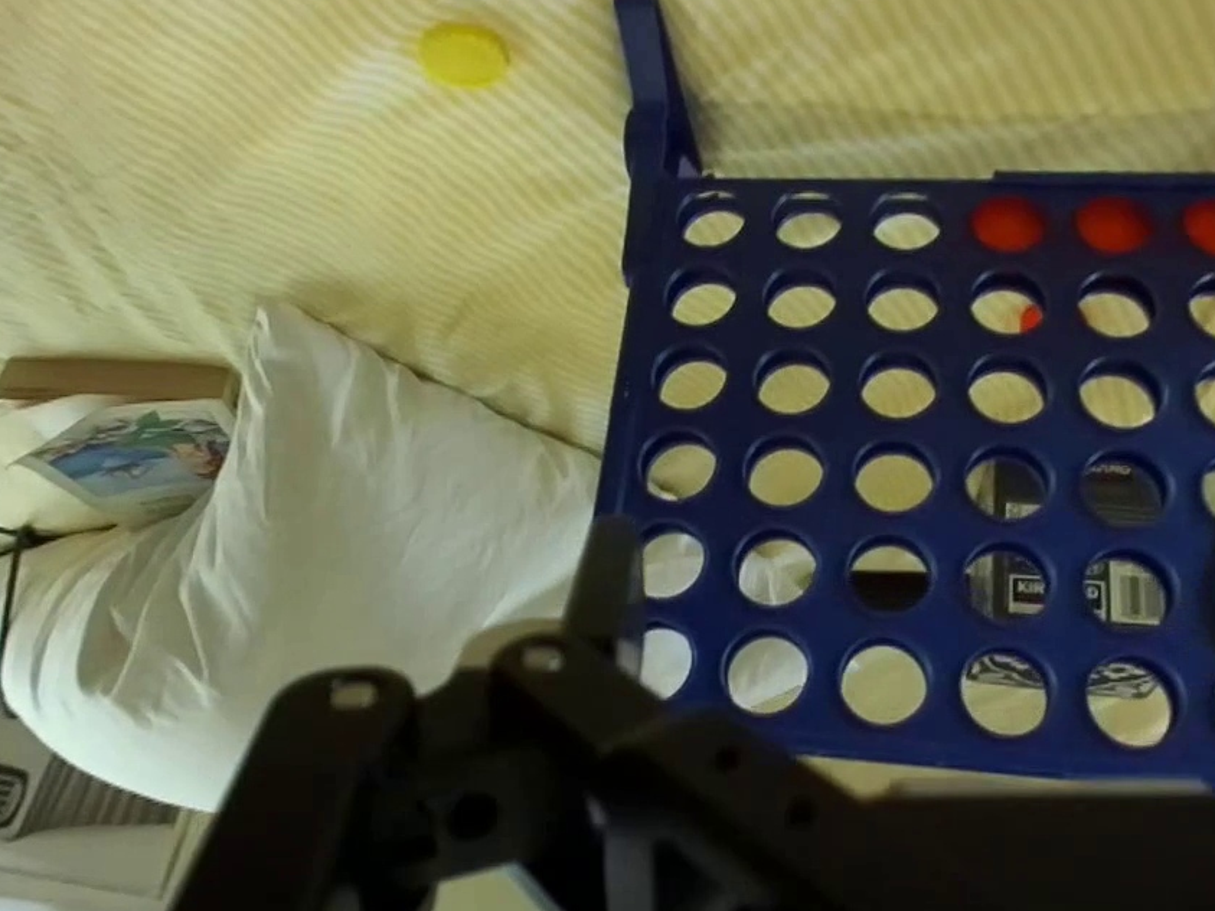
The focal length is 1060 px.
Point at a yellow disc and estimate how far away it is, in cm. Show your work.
Pixel: (461, 52)
Endpoints: (418, 55), (508, 55)
Size in the image = 508 - 418 = 90 px
Physical size ≈ 3.4 cm
Depth = focal length · physical size / size in the image = 1060 · 3.4 / 90 = 40.0 cm
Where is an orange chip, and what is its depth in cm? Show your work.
Pixel: (1006, 222)
Endpoints: (972, 224), (1042, 224)
Size in the image = 1042 - 972 = 70 px
Physical size ≈ 2.4 cm
Depth = focal length · physical size / size in the image = 1060 · 2.4 / 70 = 36.3 cm
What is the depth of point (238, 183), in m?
0.474
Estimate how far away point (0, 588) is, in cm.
82.0
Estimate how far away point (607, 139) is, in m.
0.425
